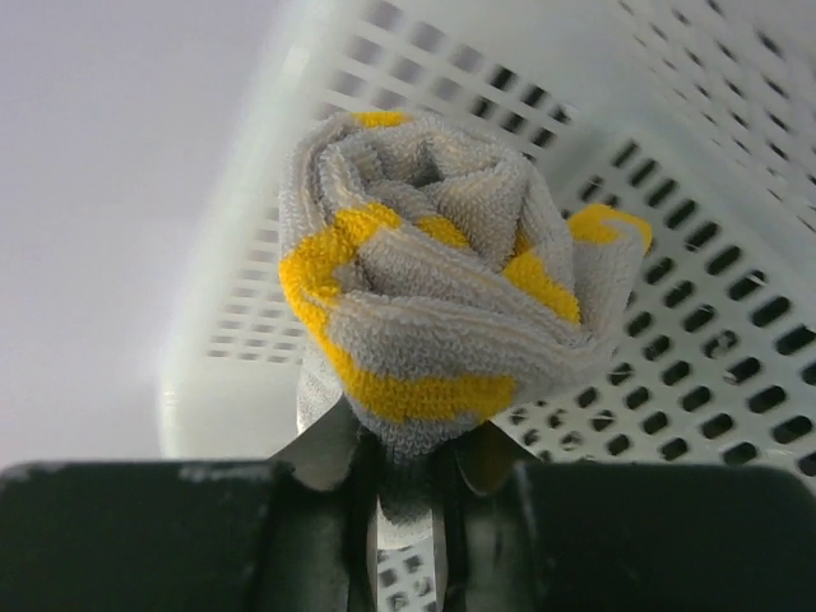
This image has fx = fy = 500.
Lining my fingers up with the towel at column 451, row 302 takes a sideways move of 0.008 metres right.
